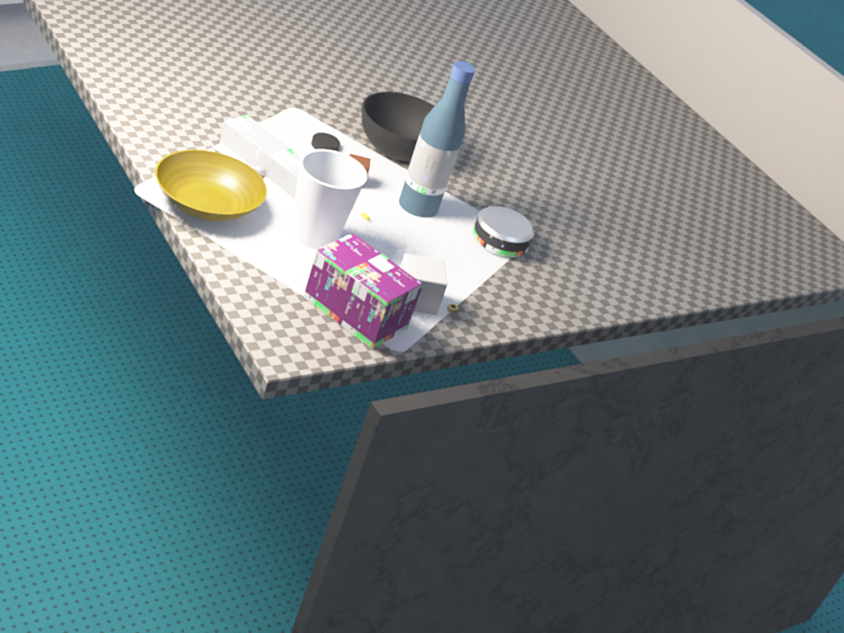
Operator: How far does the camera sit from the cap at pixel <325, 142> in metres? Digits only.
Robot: 1.89
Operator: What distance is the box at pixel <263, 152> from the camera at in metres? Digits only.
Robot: 1.78
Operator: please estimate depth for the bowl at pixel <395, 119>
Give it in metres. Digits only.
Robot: 1.99
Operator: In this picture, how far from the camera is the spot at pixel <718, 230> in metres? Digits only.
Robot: 2.05
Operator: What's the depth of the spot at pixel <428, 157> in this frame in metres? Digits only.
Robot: 1.77
